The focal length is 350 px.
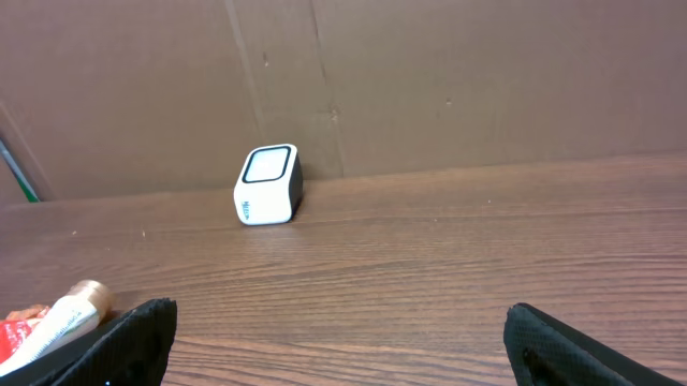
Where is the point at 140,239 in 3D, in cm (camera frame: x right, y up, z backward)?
(-33.2, -8.0, -57.3)

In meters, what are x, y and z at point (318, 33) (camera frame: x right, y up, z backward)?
(-0.036, 0.254, -0.560)

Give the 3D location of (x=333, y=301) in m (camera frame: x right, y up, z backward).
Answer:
(-0.007, -0.116, -0.364)

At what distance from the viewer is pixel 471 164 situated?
60.0 cm

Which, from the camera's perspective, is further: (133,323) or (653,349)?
(653,349)

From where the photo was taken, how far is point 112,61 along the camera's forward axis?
671 millimetres

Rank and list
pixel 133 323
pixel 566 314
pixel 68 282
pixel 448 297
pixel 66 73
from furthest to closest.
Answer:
pixel 66 73 → pixel 68 282 → pixel 448 297 → pixel 566 314 → pixel 133 323

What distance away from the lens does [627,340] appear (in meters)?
0.266

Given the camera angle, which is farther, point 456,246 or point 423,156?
point 423,156

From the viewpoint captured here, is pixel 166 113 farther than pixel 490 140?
Yes

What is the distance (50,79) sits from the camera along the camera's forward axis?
0.730 metres

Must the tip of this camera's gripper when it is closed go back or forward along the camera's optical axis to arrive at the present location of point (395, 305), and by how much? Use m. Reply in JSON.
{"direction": "forward", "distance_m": 0.249}

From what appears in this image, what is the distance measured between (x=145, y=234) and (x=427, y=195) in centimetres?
47.5

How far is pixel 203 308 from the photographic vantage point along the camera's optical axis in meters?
0.390

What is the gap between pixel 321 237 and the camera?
1.573 ft

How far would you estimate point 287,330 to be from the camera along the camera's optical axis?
1.111 ft

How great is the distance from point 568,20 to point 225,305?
0.582m

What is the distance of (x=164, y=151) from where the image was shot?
0.741 meters

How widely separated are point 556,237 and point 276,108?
1.575 feet

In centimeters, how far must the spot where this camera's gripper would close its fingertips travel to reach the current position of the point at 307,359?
23.9

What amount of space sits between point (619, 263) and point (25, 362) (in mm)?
560

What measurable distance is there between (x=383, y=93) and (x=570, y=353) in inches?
21.57

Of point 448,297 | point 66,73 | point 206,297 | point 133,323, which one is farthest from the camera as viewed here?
point 66,73

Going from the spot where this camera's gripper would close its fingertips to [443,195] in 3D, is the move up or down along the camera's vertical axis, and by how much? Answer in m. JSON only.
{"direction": "up", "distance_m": 0.028}

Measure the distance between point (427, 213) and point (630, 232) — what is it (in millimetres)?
224

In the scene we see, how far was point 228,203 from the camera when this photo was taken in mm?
647

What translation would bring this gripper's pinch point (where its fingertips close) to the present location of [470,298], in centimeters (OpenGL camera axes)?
(12.6, -6.8, -23.9)
